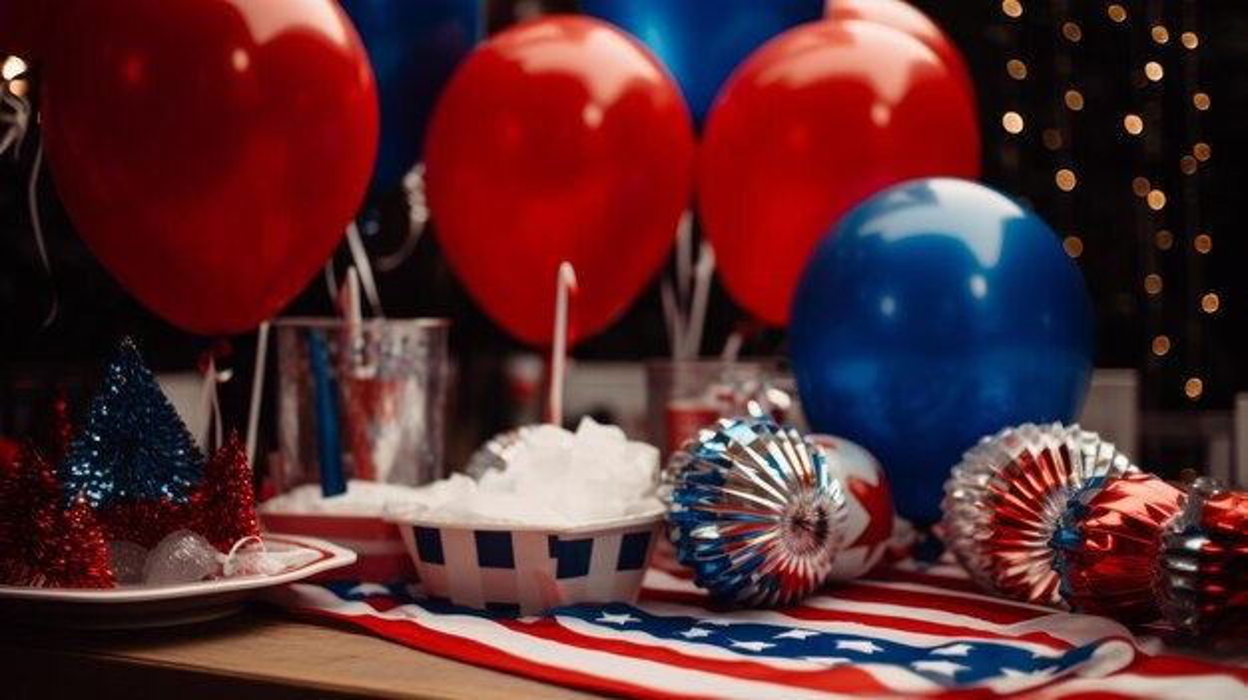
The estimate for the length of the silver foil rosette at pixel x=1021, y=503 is eleven centimetres.
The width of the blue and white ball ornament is ten centimetres.
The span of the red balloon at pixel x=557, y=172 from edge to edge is twenty-three centimetres.
